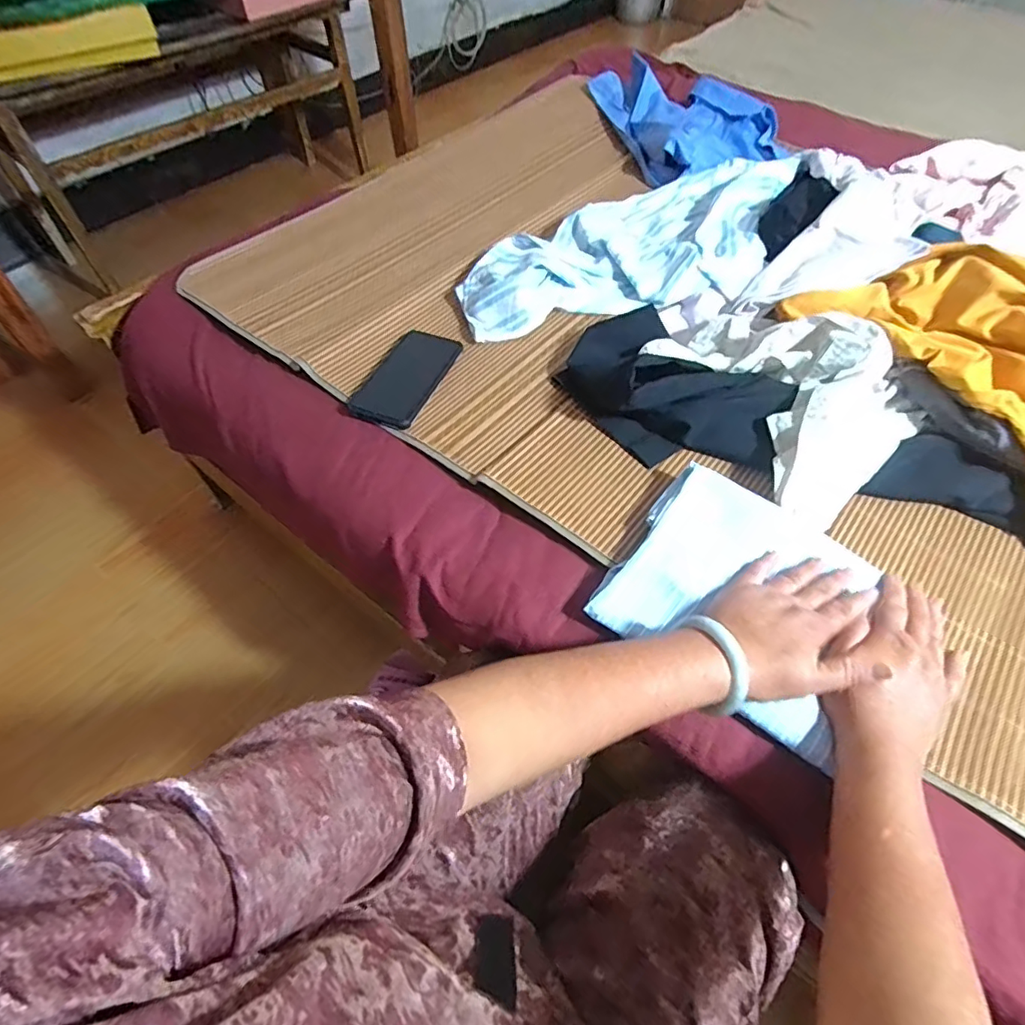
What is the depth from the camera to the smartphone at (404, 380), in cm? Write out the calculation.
Opposite edges: (434, 335), (371, 423)
Actual size across the view ≈ 13.1 cm
Size in the image = √((434 − 371)² + (423 − 335)²) = 108 px
Focal length ≈ 560 px
Distance from the camera = focal length × actual size ÷ size in the image = 560 × 13.1 ÷ 108 = 67.9 cm
